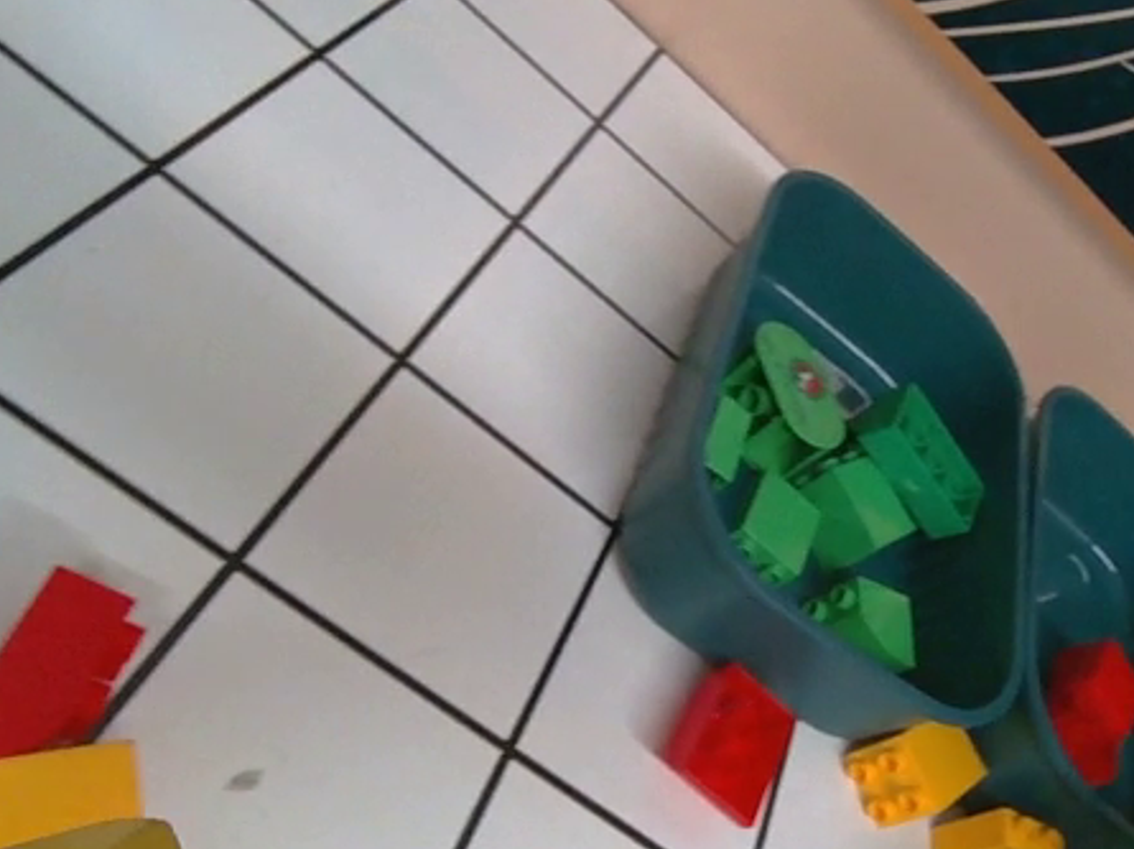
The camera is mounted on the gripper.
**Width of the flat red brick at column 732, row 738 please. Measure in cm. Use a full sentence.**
From the image, the width of the flat red brick at column 732, row 738 is estimated at 3.9 cm.

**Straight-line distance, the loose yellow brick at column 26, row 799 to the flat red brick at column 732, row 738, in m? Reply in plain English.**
Straight-line distance, the loose yellow brick at column 26, row 799 to the flat red brick at column 732, row 738: 0.206 m.

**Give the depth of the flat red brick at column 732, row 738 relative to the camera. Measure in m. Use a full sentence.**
The estimated depth of the flat red brick at column 732, row 738 from the camera is 0.342 m.

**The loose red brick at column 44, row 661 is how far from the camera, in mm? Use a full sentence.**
The camera sees the loose red brick at column 44, row 661 at a depth of 222 mm.

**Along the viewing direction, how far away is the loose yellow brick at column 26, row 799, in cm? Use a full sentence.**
The loose yellow brick at column 26, row 799 sits 20.8 cm from the camera.

